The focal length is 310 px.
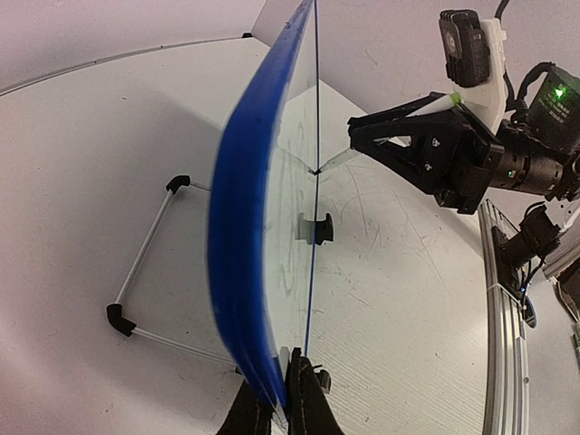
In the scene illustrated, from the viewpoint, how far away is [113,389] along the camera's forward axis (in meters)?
0.158

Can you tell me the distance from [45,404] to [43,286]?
0.084 metres

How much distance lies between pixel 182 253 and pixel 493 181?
270 millimetres

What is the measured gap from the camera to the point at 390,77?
0.640 m

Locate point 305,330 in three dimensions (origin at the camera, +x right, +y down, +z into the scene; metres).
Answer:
(0.021, 0.103, 0.255)

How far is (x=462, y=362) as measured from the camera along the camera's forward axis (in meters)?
0.311

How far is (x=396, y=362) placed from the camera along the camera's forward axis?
0.272 m

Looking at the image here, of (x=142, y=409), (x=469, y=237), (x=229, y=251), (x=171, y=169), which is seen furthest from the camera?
(x=469, y=237)

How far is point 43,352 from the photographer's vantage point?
147 mm

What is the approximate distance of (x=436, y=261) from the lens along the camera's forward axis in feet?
1.375

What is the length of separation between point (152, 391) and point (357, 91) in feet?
2.352

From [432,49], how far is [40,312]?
77.0 cm

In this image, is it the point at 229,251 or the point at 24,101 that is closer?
the point at 229,251

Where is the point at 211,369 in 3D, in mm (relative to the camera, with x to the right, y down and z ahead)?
(-51, 113, 199)

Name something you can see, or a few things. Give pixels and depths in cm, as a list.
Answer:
- white pen [424,109]: 20.9 cm

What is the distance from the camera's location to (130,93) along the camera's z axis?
0.348m

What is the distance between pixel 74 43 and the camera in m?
0.337

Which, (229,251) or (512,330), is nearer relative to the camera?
(229,251)
